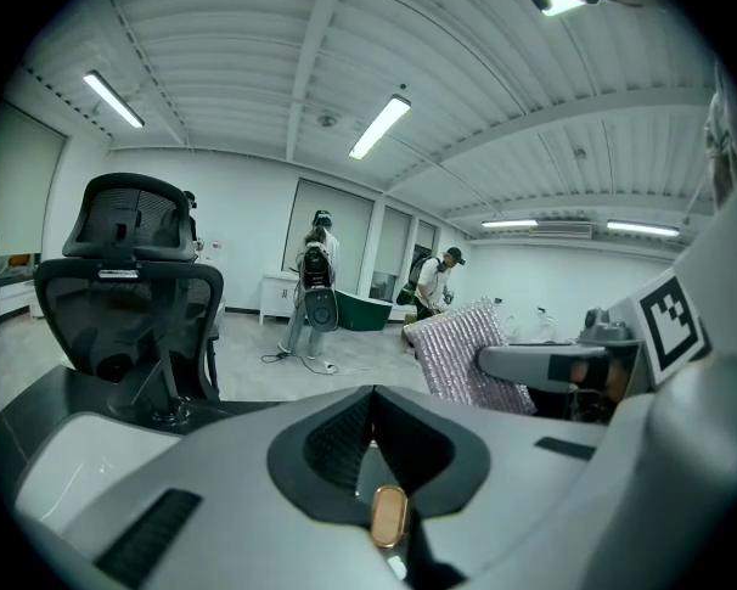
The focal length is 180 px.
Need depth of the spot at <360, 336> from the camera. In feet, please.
9.6

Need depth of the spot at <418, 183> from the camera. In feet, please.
9.5

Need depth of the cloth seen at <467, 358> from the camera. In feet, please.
0.5

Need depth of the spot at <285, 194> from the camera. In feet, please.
8.9

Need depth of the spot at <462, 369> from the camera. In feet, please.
0.5

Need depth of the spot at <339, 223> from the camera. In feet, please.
11.0

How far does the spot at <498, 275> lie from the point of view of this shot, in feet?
12.9

